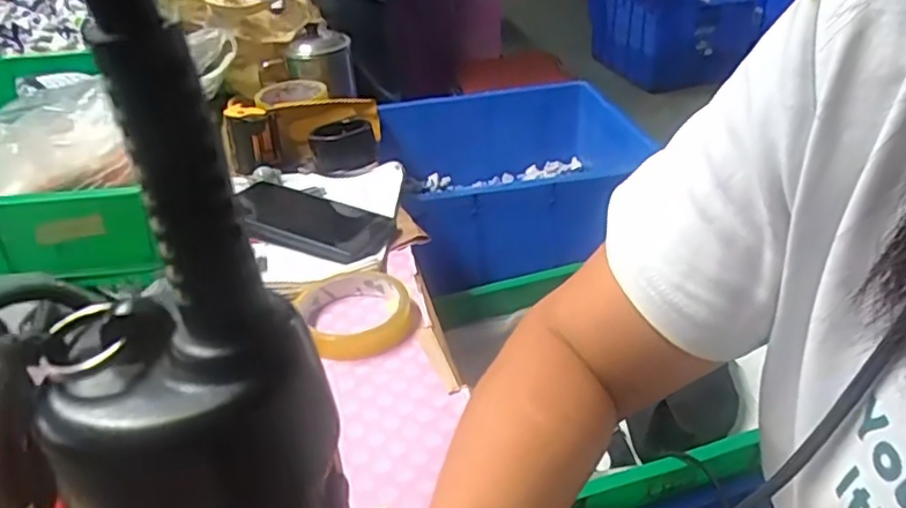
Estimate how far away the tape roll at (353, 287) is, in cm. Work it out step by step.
Edge pixels: (312, 338), (407, 290)
Actual span across the line of sight ≈ 8.6 cm
Span in pixels = √((407 - 312)² + (338 - 290)²) = 106 px
Focal length ≈ 690 px
Distance from the camera = focal length × actual span / span in pixels = 690 × 8.6 / 106 = 56.0 cm
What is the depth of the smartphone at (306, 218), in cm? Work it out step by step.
Edge pixels: (235, 197), (390, 242)
Actual span across the line of sight ≈ 15.0 cm
Span in pixels = √((390 - 235)² + (242 - 197)²) = 161 px
Distance from the camera = focal length × actual span / span in pixels = 690 × 15.0 / 161 = 64.3 cm
